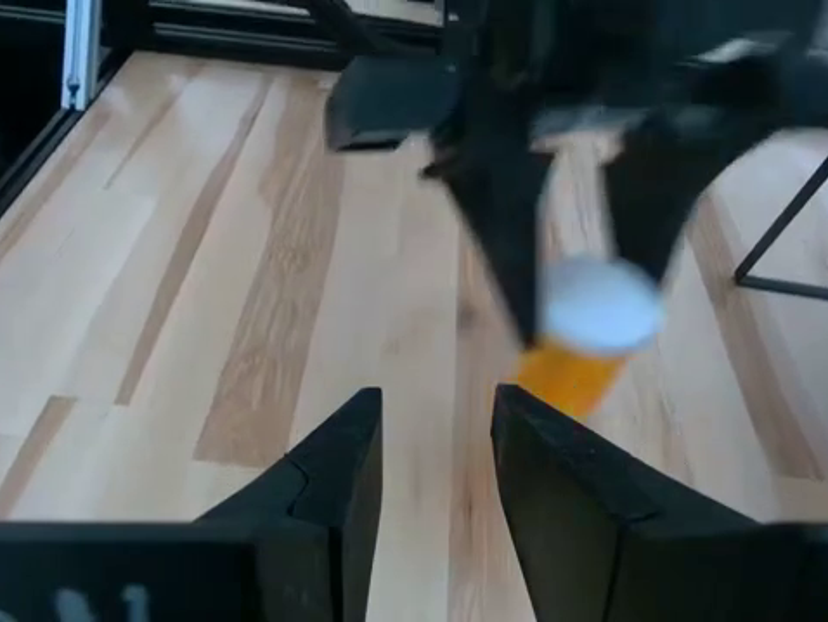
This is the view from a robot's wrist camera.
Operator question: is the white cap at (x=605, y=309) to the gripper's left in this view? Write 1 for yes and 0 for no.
0
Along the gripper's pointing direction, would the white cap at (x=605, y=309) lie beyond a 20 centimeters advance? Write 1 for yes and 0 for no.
0
